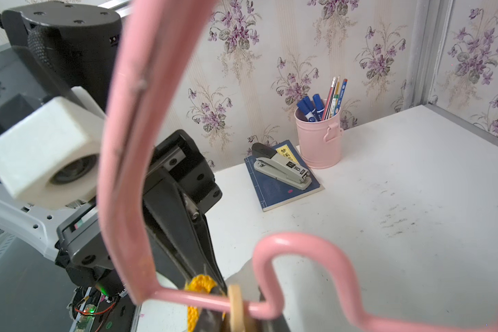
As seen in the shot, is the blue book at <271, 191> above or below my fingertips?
above
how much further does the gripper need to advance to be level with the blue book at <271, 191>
36.7cm
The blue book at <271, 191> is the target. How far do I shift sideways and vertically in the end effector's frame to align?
7.0cm right, 17.6cm down
